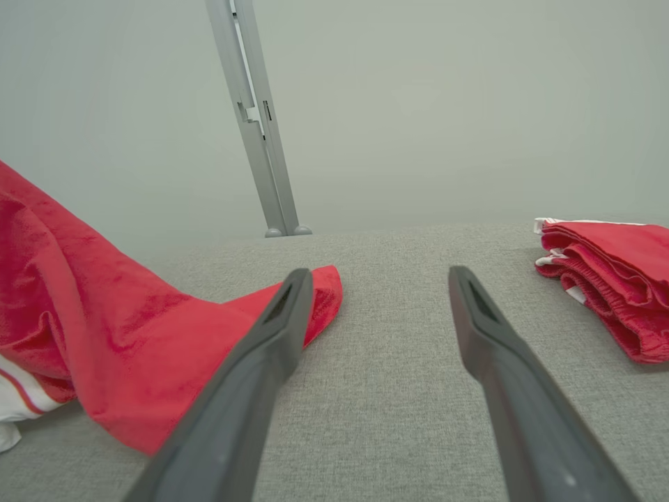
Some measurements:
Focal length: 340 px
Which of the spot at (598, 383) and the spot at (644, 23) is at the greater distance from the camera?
The spot at (644, 23)

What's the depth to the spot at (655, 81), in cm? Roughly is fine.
55 centimeters

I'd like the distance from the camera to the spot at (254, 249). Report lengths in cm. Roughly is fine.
43 centimeters

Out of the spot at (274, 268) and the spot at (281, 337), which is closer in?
The spot at (281, 337)

